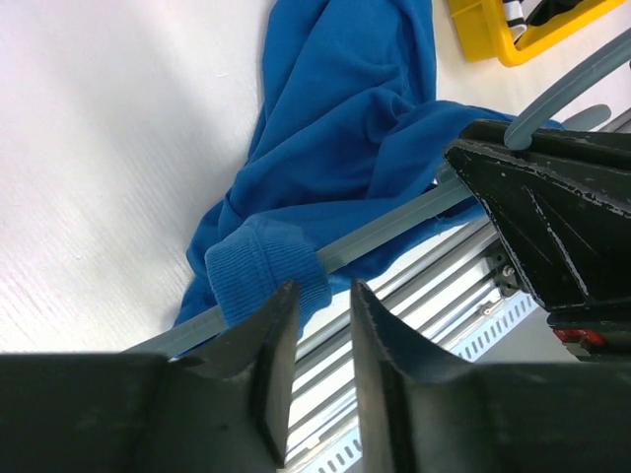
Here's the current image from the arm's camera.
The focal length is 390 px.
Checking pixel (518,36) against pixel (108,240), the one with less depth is pixel (108,240).
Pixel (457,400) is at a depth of 0.038 metres.
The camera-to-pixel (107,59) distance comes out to 0.265 metres.
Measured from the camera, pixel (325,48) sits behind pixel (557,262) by 0.140 metres.
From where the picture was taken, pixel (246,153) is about 0.313 metres away.
